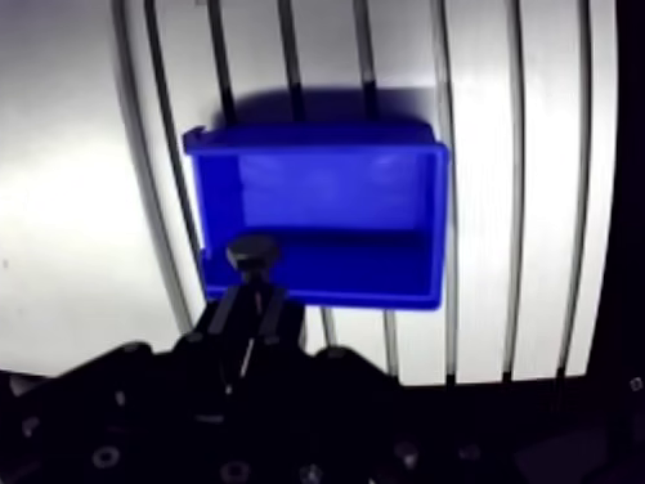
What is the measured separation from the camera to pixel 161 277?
39.4 centimetres

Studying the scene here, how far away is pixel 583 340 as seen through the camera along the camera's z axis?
369 millimetres

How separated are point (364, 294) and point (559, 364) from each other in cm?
21.5

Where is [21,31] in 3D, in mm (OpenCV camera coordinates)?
(-248, -173, 322)

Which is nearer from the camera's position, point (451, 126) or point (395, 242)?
point (451, 126)

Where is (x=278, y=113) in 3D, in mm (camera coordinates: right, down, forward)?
(-31, -89, 335)

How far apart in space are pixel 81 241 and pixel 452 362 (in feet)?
1.112

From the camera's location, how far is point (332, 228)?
1.192 feet

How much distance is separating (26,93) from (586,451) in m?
1.156

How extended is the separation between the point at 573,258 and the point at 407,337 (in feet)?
0.490

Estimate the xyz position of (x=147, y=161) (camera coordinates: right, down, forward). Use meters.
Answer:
(-0.138, -0.063, 0.367)

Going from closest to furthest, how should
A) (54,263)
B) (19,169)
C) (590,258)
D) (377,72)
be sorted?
(377,72) < (590,258) < (19,169) < (54,263)

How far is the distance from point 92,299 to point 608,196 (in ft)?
1.451

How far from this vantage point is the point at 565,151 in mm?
310

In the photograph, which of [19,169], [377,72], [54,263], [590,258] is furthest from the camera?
[54,263]

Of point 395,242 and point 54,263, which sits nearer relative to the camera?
point 395,242

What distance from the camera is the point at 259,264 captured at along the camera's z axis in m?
0.161

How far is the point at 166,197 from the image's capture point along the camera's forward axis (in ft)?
1.242

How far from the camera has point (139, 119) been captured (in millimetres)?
354

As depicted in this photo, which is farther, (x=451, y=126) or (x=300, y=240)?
(x=300, y=240)

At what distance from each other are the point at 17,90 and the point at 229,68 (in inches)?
7.64

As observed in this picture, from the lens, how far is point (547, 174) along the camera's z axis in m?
0.319

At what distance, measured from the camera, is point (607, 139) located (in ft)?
0.987
